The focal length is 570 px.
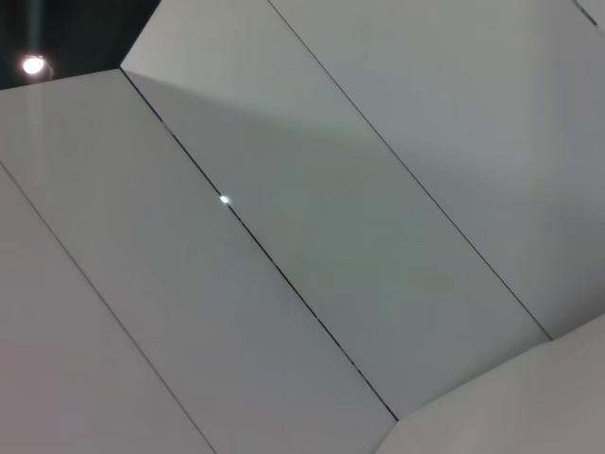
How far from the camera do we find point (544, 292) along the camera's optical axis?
3.549ft

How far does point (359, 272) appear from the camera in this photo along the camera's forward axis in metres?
1.26

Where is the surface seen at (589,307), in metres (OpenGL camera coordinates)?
(0.509, -0.144, -1.048)

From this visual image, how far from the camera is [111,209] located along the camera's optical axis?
1.20 meters

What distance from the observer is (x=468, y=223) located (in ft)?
3.67

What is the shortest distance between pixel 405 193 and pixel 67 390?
2.347ft

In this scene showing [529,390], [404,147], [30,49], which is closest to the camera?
[529,390]

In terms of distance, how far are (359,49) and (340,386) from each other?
2.354ft

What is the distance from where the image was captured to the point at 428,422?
115.5 cm

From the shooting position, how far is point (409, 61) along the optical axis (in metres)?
1.07

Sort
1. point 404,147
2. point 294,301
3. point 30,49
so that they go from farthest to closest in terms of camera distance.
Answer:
point 30,49
point 294,301
point 404,147

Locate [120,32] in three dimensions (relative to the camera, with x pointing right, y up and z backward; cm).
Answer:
(-95.6, 99.4, -293.0)

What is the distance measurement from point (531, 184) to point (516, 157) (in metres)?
0.06

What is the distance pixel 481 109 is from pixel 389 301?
44.8 centimetres

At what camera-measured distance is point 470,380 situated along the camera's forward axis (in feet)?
3.94

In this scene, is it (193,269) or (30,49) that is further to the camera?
(30,49)

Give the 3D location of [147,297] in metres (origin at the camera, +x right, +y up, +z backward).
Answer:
(-0.319, -0.137, -1.137)

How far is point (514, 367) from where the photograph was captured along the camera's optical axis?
1.07 meters

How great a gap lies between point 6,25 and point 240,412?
3074 millimetres

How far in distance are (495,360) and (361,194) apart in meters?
0.43

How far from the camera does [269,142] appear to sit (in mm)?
1280

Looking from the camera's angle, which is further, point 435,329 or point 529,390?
point 435,329

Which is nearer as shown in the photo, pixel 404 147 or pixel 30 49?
pixel 404 147
